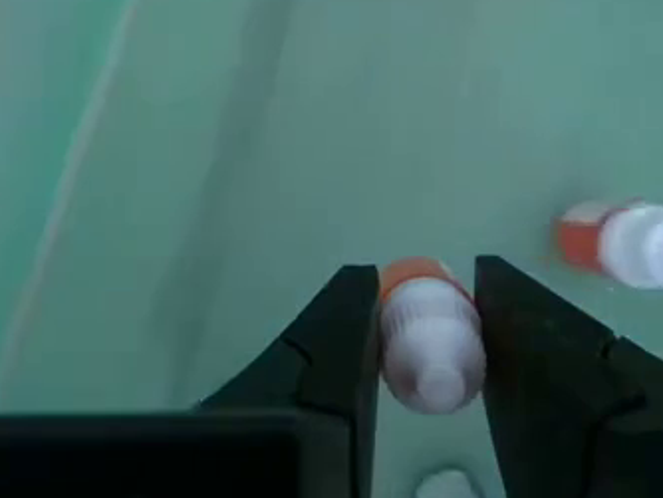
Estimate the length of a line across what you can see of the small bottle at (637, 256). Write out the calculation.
Actual span ≈ 1.8 cm
Opposite edges: (637, 203), (637, 286)
Span in the image = 286 - 203 = 83 px
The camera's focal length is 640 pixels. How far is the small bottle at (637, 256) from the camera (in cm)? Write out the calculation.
Depth = focal length · actual span / span in the image = 640 · 1.8 / 83 = 13.9 cm
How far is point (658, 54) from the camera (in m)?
0.175
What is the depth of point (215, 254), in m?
0.162
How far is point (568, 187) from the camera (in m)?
0.172
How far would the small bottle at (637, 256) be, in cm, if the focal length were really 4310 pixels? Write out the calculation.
Depth = focal length · actual span / span in the image = 4310 · 1.8 / 83 = 93.5 cm
